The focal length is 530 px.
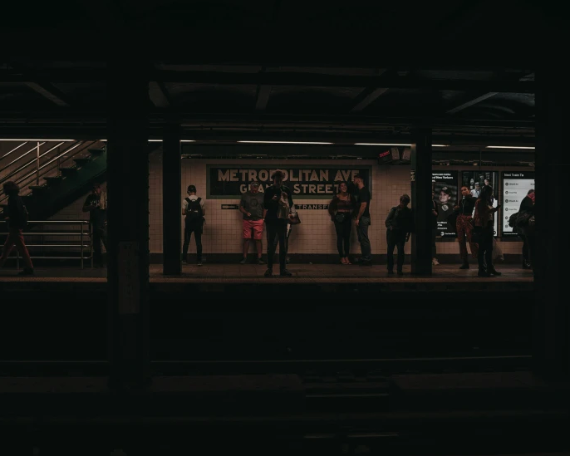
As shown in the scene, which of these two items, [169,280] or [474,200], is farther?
[474,200]

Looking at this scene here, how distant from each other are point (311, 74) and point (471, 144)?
8250 mm

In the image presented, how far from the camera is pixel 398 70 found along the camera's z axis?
6.28 m

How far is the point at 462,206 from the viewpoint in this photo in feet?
39.6

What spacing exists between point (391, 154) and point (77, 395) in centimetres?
988

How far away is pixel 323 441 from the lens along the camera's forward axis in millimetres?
3934

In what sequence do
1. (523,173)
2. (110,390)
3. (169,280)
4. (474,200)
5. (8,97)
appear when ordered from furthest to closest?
(523,173)
(474,200)
(169,280)
(8,97)
(110,390)

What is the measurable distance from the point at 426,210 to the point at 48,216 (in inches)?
346

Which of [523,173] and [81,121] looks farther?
[523,173]

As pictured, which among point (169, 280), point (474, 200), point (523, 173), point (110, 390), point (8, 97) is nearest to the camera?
point (110, 390)

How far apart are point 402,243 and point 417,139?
216cm

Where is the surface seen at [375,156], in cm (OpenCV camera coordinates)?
(233, -183, 1358)

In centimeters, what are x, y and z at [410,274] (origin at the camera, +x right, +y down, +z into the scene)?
(264, 98, 1118)

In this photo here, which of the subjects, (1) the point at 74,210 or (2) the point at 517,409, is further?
(1) the point at 74,210

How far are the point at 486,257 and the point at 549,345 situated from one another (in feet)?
20.5

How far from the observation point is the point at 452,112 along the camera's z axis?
9.16 metres

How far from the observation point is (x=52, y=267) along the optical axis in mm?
12242

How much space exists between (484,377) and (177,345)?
374 cm

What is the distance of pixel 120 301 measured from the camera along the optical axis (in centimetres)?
461

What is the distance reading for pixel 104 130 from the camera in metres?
10.4

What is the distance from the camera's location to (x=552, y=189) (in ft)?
15.9

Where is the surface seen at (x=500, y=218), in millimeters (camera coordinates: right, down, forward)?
(5656, -262, 13970)

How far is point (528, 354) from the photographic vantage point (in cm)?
665
